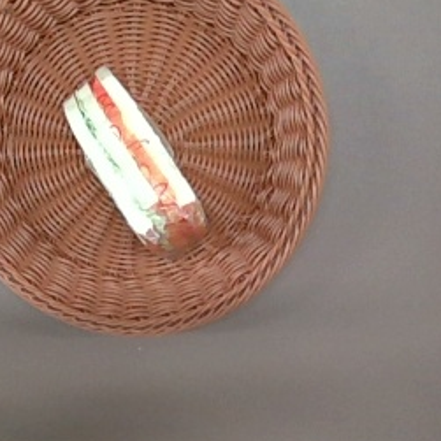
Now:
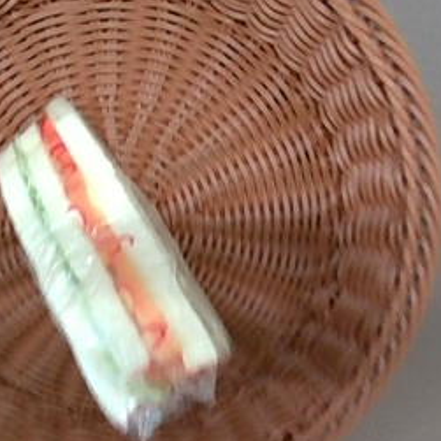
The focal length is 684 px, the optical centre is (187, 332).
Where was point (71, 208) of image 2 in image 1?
[112, 126]
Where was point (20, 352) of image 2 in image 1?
[71, 234]
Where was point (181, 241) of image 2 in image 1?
[175, 159]
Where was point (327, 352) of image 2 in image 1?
[265, 228]
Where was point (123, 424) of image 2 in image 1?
[144, 235]
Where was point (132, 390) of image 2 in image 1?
[149, 216]
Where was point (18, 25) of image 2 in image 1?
[77, 25]
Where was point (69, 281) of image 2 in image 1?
[112, 166]
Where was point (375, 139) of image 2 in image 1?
[289, 92]
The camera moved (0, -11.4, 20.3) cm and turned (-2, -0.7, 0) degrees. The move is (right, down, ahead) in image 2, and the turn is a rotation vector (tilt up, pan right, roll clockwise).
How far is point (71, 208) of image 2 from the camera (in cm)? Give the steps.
Same point in image 1: (112, 126)
Lens distortion: small
Without the rotation = (112, 126) rotated by (2, 0.7, 0) degrees = (120, 100)
Shift in y = 100 - 208 = -108 px
Pixels from centre = 100 - 332 = -232 px
Depth = (focal length · move down - pixels from centre · move ahead) / shift = (684 · (-11.4) - (-232) · 20.3) / (-108) = (-7797.6 - (-4709.6)) / (-108) = -3088 / (-108) = 28.6 cm
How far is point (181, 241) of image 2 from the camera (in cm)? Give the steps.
Same point in image 1: (175, 159)
Lens distortion: small
Without the rotation = (175, 159) rotated by (2, 0.7, 0) degrees = (183, 133)
Shift in y = 133 - 241 = -108 px
Pixels from centre = 133 - 332 = -199 px
Depth = (focal length · move down - pixels from centre · move ahead) / shift = (684 · (-11.4) - (-199) · 20.3) / (-108) = (-7797.6 - (-4039.7)) / (-108) = -3757.9 / (-108) = 34.8 cm
